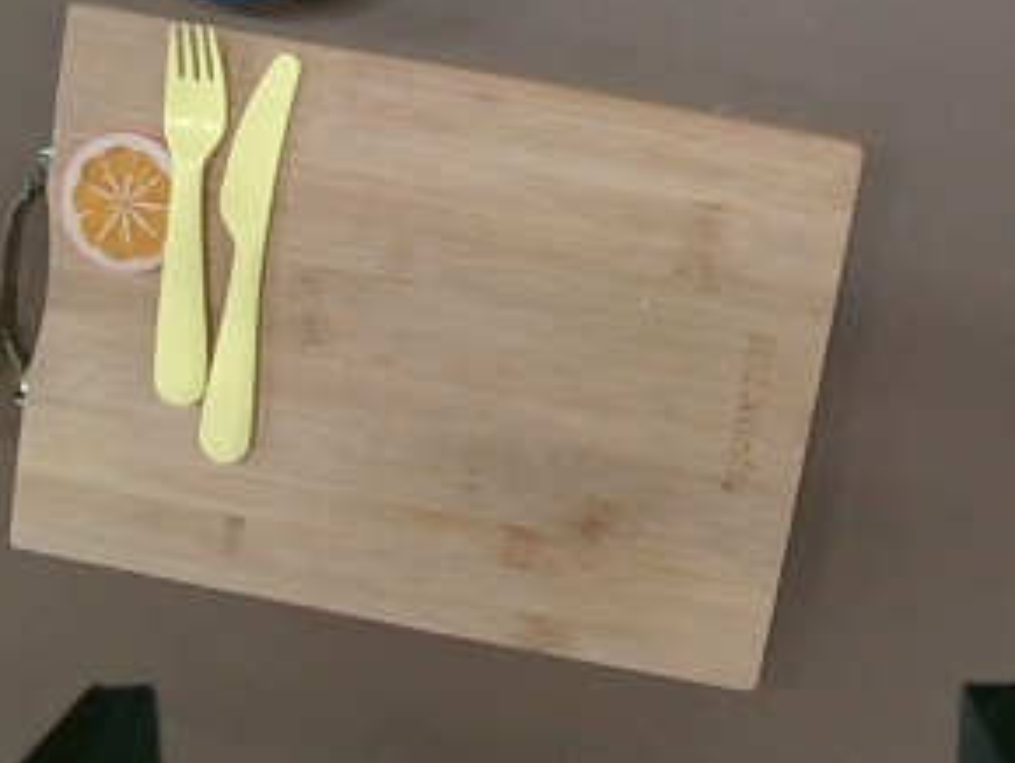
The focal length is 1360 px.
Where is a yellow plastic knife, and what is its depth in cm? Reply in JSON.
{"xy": [253, 166], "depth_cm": 55.5}
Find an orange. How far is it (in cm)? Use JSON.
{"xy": [120, 169], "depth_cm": 55.7}
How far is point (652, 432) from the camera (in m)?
0.564
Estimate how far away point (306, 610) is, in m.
0.590
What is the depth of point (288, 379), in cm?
56.9
